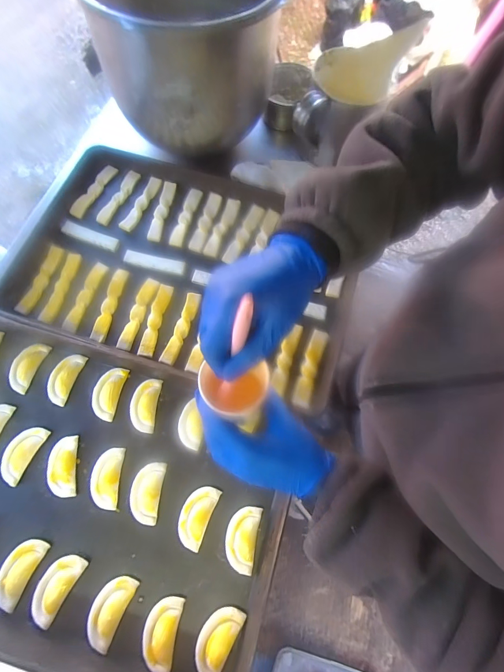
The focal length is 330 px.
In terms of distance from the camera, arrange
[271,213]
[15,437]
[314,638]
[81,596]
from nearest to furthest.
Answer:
[81,596], [15,437], [271,213], [314,638]

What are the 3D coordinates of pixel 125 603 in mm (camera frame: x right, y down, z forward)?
(-173, 364, 462)

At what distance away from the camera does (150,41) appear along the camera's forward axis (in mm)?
437

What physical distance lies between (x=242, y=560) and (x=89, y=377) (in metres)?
0.370

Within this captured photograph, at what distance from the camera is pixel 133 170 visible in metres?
0.655

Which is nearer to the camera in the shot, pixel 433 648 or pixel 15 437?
pixel 433 648

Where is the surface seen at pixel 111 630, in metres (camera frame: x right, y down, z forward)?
(-0.186, 0.388, 0.447)

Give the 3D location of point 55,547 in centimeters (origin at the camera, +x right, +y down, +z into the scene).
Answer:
(-28.5, 30.4, 48.5)

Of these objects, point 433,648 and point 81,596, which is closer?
point 433,648

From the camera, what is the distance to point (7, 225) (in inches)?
85.85

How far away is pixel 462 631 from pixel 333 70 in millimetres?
836

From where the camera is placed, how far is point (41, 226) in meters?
0.602

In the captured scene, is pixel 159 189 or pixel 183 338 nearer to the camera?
pixel 183 338

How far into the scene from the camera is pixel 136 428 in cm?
53.9

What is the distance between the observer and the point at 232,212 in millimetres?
654

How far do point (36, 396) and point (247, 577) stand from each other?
1.414 ft

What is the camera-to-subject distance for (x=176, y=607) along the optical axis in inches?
18.31

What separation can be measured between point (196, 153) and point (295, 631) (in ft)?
4.581

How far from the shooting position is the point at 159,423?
547mm

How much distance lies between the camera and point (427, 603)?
271mm

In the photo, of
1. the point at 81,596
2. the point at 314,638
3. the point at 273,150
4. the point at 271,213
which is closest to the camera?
the point at 81,596

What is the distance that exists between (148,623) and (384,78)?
3.361 feet

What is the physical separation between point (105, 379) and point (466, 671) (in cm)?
53.0
